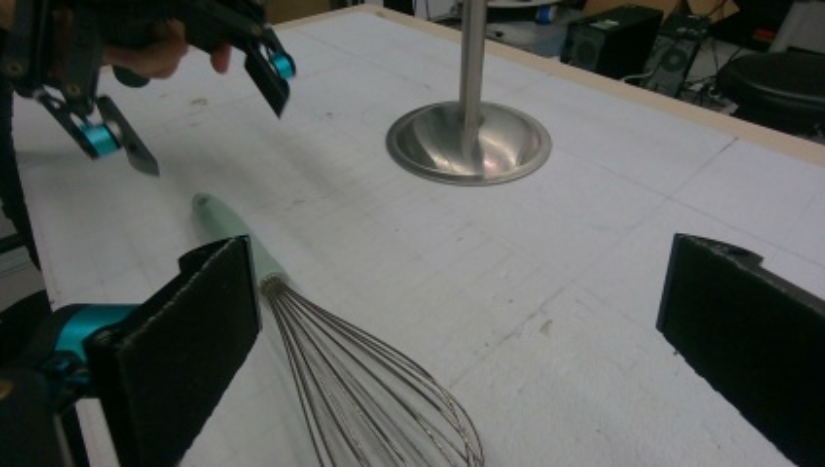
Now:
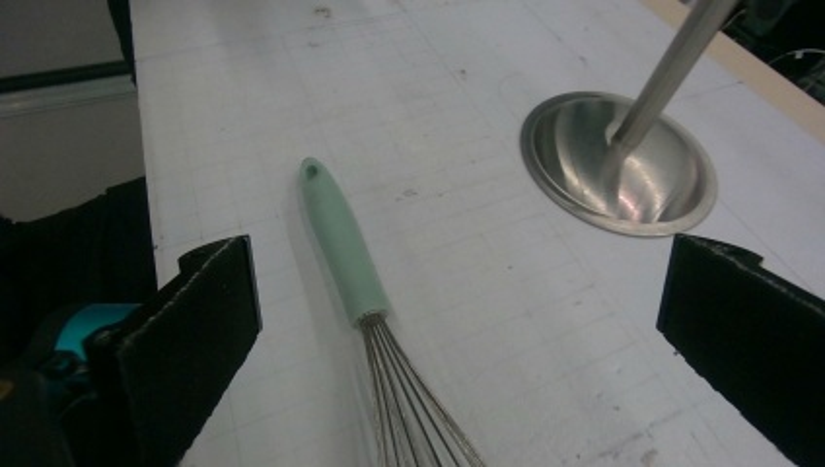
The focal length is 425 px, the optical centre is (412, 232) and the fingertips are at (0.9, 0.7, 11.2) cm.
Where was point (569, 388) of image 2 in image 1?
[466, 298]
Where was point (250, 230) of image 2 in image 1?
[150, 264]
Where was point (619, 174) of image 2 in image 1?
[478, 148]
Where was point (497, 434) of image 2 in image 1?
[413, 349]
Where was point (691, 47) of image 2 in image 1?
[474, 48]
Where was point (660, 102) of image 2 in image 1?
[475, 91]
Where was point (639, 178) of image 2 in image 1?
[493, 146]
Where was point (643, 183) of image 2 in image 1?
[497, 149]
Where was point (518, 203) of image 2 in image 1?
[394, 186]
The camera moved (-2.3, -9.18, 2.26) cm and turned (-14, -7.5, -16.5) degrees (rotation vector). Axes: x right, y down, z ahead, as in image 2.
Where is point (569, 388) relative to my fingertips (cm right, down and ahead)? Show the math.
Same point in image 1: (466, 298)
Lens distortion: small
Without the rotation = (466, 298) rotated by (14, 7.5, 16.5) degrees = (516, 216)
Parallax in y = 216 − 388 = -172 px
Pixels from centre = 216 − 232 = -16 px
Depth = (focal length × move down − pixels from centre × move ahead) / parallax = (425 × (-9.18) − (-16) × 2.26) / (-172) = (-3901.5 − (-36.16)) / (-172) = -3865.34 / (-172) = 22.5 cm
Right of the camera = (x − centre x) × depth / focal length = (569 − 412) × 22.5 / 425 = 8.3 cm
Down from the camera = (y − centre y) × depth / focal length = (388 − 232) × 22.5 / 425 = 8.3 cm
Offset = (right, down, depth) − fingertips = (8.3, 8.3, 22.5) − (0.9, 0.7, 11.2) = (7.4, 7.6, 11.3) cm
Is that point where the fingertips would close? no
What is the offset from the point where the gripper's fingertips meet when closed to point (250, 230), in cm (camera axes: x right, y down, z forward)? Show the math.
Same point in image 1: (150, 264)
Lens distortion: small
Without the rotation = (150, 264) rotated by (14, 7.5, 16.5) degrees = (230, 96)
Parallax in y = 96 − 230 = -134 px
Pixels from centre = 96 − 232 = -136 px
Depth = (focal length × move down − pixels from centre × move ahead) / parallax = (425 × (-9.18) − (-136) × 2.26) / (-134) = (-3901.5 − (-307.36)) / (-134) = -3594.14 / (-134) = 26.8 cm
Right of the camera = (x − centre x) × depth / focal length = (250 − 412) × 26.8 / 425 = -10.2 cm
Down from the camera = (y − centre y) × depth / focal length = (230 − 232) × 26.8 / 425 = -0.1 cm
Offset = (right, down, depth) − fingertips = (-10.2, -0.1, 26.8) − (0.9, 0.7, 11.2) = (-11.1, -0.8, 15.6) cm
Is that point where the fingertips would close? no
